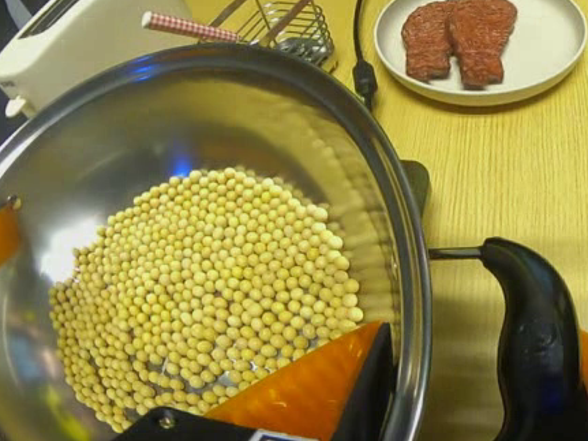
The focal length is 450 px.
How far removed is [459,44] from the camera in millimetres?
337

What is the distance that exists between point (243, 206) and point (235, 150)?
3.5 centimetres

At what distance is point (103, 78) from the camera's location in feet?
0.72

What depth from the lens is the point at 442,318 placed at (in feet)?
0.88

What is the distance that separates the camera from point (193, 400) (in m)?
0.19

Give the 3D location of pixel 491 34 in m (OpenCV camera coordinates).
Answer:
(0.175, -0.195, 0.338)

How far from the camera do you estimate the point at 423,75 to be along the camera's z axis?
0.35 m

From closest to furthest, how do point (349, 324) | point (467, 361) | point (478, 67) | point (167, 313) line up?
1. point (349, 324)
2. point (167, 313)
3. point (467, 361)
4. point (478, 67)

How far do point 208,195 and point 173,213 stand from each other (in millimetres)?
24

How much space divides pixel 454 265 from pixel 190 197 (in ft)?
0.58

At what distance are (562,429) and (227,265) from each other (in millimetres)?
168

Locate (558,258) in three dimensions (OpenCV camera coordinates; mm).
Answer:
(171, 35, 251)

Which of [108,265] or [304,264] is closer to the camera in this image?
[304,264]

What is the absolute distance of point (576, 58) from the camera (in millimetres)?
281

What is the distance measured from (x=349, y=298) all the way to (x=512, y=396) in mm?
94

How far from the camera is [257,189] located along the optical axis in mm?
231

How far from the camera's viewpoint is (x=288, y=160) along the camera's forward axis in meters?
0.22

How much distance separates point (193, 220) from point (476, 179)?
207mm

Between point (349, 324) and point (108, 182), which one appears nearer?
point (349, 324)

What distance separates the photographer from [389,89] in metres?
0.38

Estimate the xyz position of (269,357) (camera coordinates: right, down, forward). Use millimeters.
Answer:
(-15, 69, 190)

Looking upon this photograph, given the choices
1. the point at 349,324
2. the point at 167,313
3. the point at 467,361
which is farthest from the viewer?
the point at 467,361

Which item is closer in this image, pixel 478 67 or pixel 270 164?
pixel 270 164
